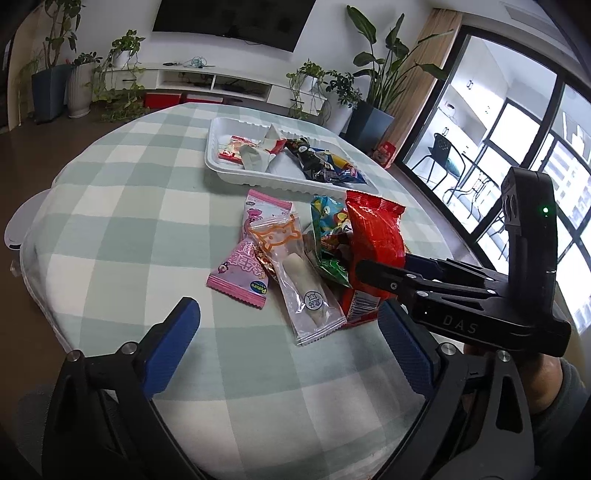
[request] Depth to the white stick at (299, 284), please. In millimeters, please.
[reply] Somewhere near 183 mm.
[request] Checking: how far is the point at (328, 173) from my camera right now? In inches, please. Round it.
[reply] Depth: 14 in.
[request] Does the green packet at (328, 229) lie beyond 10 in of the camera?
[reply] No.
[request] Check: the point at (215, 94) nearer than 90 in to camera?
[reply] Yes.
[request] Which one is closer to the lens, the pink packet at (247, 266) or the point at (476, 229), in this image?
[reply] The pink packet at (247, 266), it seems.
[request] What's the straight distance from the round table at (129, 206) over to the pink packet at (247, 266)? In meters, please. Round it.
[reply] Best guess: 0.15 m.
